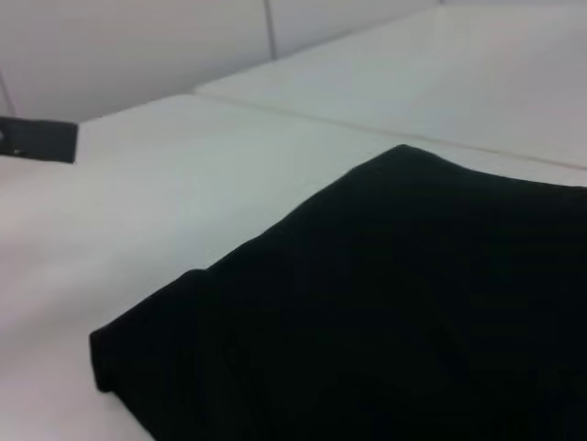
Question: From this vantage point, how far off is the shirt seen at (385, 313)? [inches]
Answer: 11.0

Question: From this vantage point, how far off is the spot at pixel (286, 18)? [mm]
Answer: 924

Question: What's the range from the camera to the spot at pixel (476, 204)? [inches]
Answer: 14.3

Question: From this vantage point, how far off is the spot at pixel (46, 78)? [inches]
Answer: 29.7

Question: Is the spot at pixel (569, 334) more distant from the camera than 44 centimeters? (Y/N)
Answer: N

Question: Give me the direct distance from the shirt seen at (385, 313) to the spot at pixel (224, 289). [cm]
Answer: 9.5

